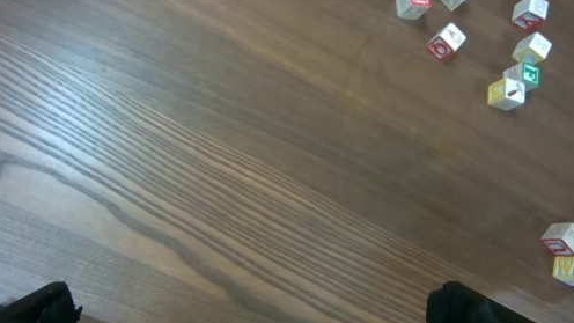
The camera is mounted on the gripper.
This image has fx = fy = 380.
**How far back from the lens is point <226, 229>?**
The camera is separated from point <226, 229> by 0.400 m.

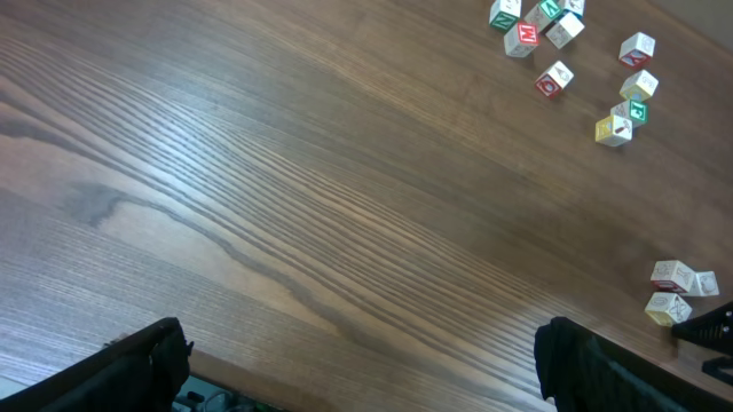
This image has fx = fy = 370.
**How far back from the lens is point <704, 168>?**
The camera is separated from point <704, 168> by 0.539 m.

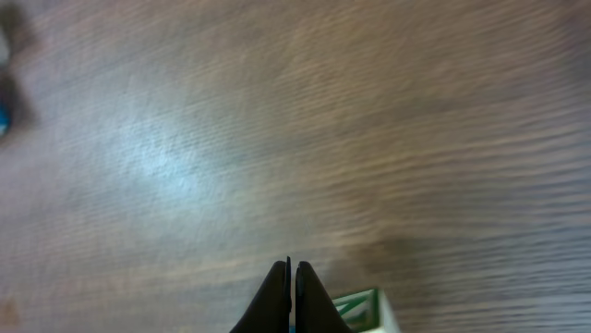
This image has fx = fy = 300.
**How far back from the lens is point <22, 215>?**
The camera is separated from point <22, 215> by 0.168 m.

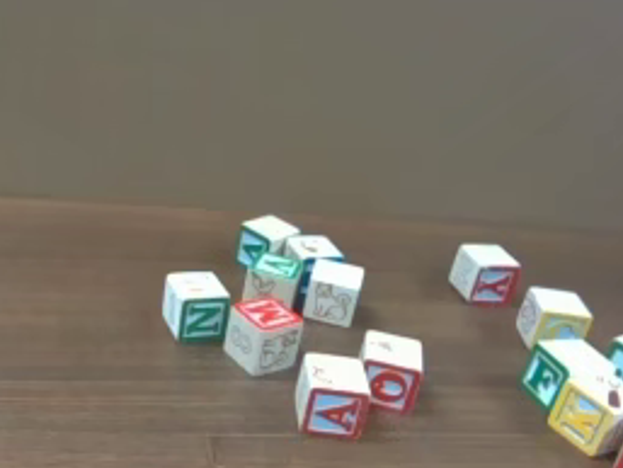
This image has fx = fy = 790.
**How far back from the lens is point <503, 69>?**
The camera is separated from point <503, 69> by 0.644 m.

